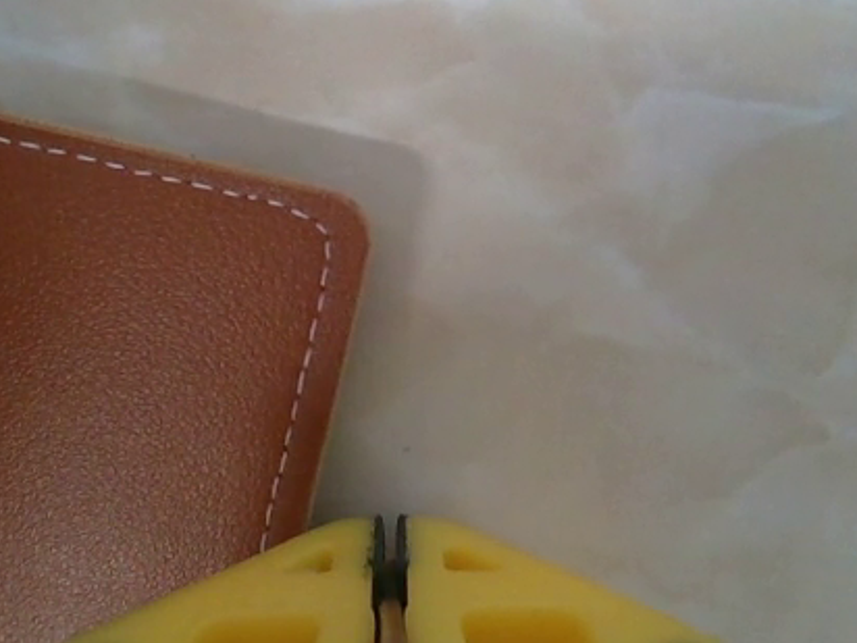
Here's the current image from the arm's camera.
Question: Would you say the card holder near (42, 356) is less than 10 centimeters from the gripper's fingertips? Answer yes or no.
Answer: yes

